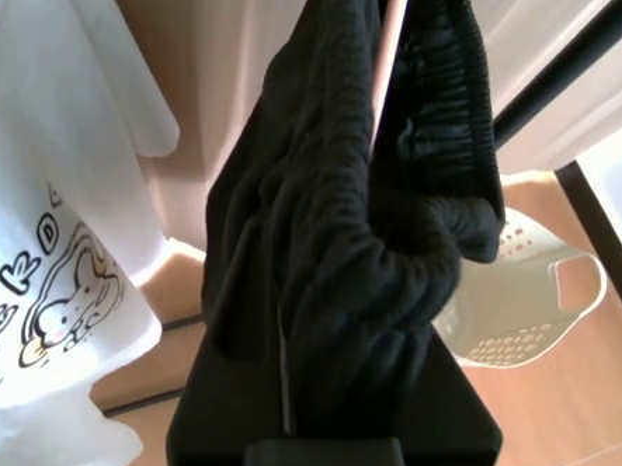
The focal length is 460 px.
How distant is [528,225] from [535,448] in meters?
0.610

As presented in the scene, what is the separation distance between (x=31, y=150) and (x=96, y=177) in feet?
0.423

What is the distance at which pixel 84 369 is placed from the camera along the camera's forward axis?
1.983 feet

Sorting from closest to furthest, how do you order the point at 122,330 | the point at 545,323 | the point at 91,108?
the point at 91,108
the point at 122,330
the point at 545,323

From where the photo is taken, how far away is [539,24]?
2.359ft

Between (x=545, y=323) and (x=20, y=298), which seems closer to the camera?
(x=20, y=298)

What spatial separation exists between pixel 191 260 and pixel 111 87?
2.883ft

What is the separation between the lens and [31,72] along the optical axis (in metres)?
0.300

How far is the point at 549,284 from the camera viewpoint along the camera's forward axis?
3.652ft

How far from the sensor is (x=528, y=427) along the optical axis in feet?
4.208

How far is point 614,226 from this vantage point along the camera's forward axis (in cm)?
144.9

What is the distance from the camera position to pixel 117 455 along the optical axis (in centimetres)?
65.4

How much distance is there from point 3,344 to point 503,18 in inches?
28.70

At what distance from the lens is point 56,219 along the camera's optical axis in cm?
36.4

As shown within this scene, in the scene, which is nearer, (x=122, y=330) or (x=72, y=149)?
(x=72, y=149)

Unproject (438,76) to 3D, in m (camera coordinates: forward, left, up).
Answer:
(0.216, -0.057, 0.071)

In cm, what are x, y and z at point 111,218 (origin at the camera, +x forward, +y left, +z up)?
(51.2, 22.9, 1.7)

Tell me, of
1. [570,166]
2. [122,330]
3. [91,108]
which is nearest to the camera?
[91,108]

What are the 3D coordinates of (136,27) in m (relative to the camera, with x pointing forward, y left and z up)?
(0.457, 0.177, 0.209)

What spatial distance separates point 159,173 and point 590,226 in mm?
1371

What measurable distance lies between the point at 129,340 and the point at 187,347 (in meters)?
0.492

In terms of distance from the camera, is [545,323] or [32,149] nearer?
[32,149]

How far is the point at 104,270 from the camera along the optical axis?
0.491 metres
